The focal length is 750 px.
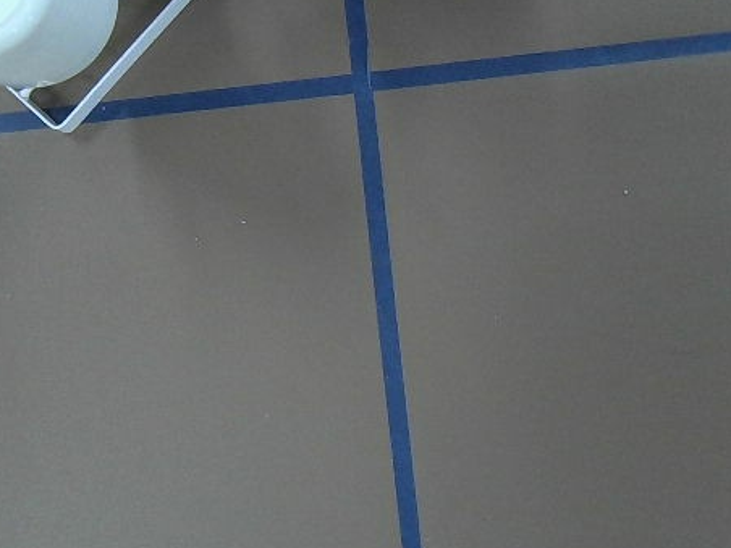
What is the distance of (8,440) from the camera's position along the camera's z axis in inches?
14.89

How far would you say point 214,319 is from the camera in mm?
378

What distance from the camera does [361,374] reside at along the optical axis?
0.38 metres

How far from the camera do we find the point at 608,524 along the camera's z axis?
0.39m

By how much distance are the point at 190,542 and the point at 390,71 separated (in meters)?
0.26

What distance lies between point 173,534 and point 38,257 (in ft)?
0.52

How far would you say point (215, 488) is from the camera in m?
0.38

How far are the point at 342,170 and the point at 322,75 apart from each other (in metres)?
0.05

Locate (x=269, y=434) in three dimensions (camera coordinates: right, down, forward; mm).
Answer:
(-49, 82, 382)

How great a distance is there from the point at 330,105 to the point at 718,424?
25.2 cm

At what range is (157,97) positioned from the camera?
37.1cm

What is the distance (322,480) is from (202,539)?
0.07 m

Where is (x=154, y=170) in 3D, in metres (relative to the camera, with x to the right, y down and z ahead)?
(-0.106, -0.052, 0.374)

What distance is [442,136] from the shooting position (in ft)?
1.24

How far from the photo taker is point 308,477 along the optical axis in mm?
384

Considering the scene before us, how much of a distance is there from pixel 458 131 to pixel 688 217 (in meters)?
0.12

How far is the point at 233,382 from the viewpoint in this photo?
1.248 feet

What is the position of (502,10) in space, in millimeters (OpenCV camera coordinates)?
(67, -131, 375)
